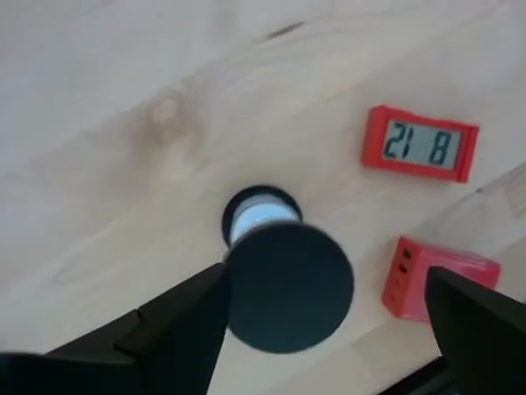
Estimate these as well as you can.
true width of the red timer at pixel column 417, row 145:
3.2cm.
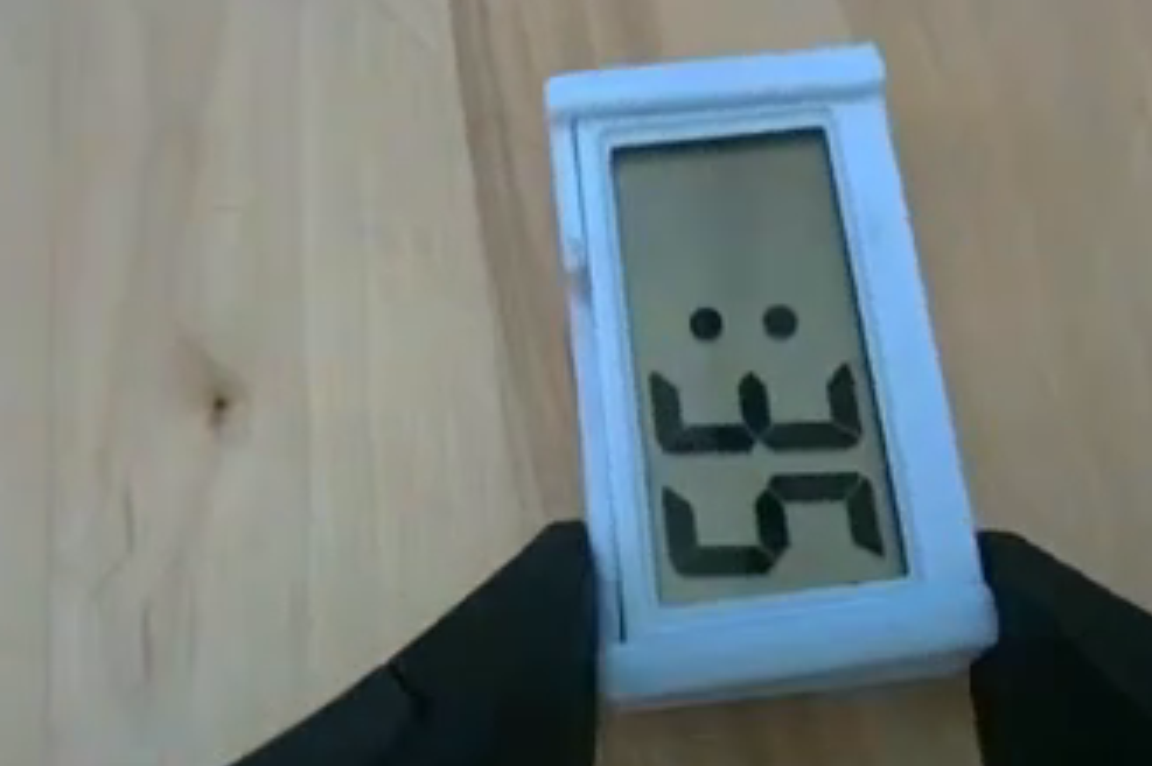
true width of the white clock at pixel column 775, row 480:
3.1cm.
